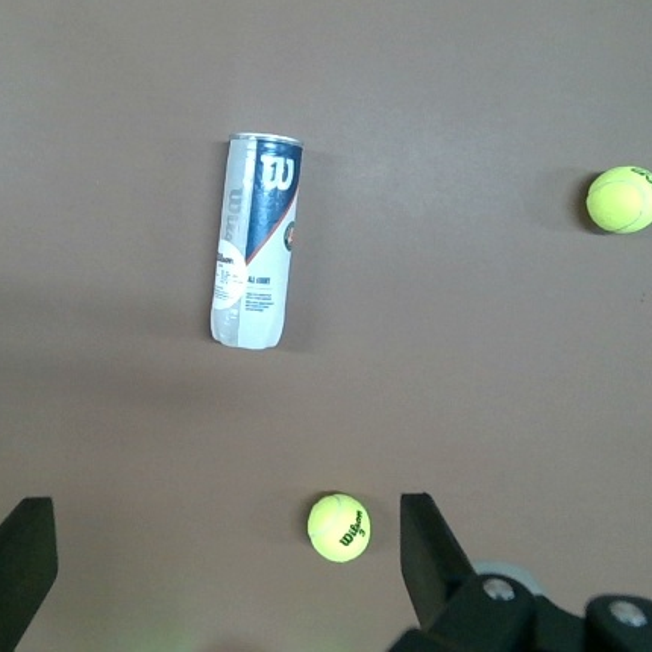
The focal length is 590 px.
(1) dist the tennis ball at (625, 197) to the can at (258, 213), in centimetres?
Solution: Estimated: 36.0 cm.
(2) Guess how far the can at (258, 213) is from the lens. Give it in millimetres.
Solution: 561 mm, roughly.
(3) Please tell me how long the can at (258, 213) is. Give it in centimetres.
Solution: Looks like 20.8 cm.
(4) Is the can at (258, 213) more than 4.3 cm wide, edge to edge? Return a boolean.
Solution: true
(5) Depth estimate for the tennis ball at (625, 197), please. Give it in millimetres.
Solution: Its depth is about 570 mm.
